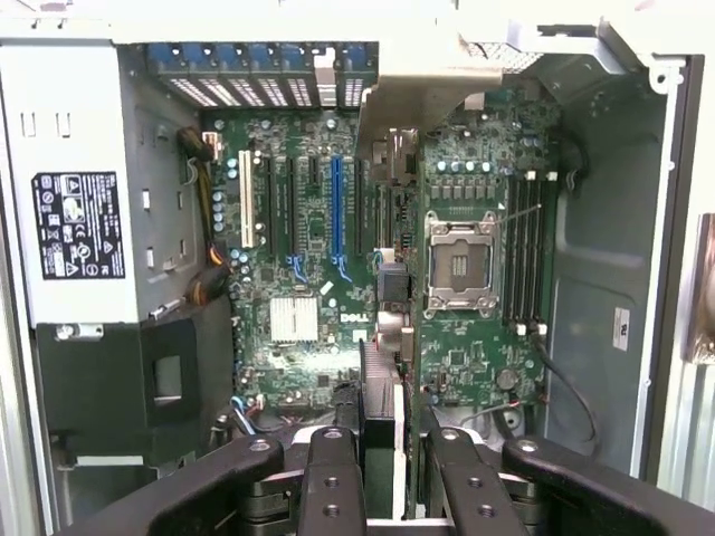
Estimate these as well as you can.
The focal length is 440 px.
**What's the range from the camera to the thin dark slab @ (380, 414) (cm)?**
Around 11.8cm

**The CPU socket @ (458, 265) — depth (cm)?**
Around 41.6cm

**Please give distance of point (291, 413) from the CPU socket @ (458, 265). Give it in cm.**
Around 21.9cm

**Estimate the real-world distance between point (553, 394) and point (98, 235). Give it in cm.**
Around 40.7cm

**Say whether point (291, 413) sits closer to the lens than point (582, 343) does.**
No

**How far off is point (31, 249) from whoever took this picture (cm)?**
Around 26.2cm

